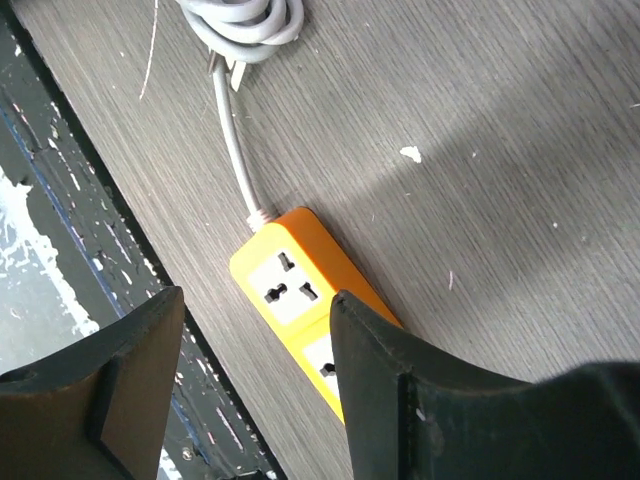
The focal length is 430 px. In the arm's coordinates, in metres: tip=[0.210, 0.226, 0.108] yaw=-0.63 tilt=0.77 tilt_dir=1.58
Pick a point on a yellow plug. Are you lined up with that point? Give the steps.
Yellow plug: pixel (293, 269)
Spot straight below the gripper: (350, 234)
Gap right in the picture ≈ -0.019 m
Gap up in the picture ≈ -0.015 m
Picture right, in the arm's axes = (cos(yaw), sin(yaw)) = (cos(-0.63), sin(-0.63)) = (0.808, -0.589)
Picture up, in the arm's axes = (-sin(yaw), cos(yaw)) = (0.589, 0.808)
Move = gap right × picture right + gap up × picture up = -0.019 × (0.808, -0.589) + (-0.015) × (0.589, 0.808) = (-0.024, -0.001) m
New position = tip + move = (0.210, 0.226) + (-0.024, -0.001) = (0.186, 0.225) m
Length of the move = √((-0.024)² + (-0.001)²) = 0.024 m
Lined up (within 0.02 m)? 0.024 ≥ 0.02, so no
